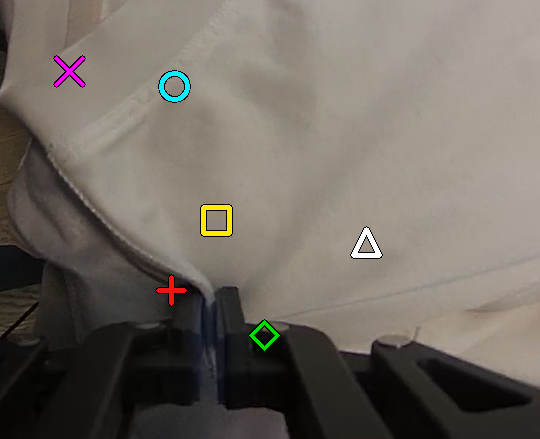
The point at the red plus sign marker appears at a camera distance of 131 mm.
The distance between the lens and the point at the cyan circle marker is 131 mm.
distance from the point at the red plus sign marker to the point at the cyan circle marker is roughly 50 mm
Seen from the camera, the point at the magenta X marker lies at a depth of 119 mm.
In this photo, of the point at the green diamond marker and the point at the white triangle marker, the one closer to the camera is the point at the green diamond marker.
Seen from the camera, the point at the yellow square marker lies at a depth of 137 mm.
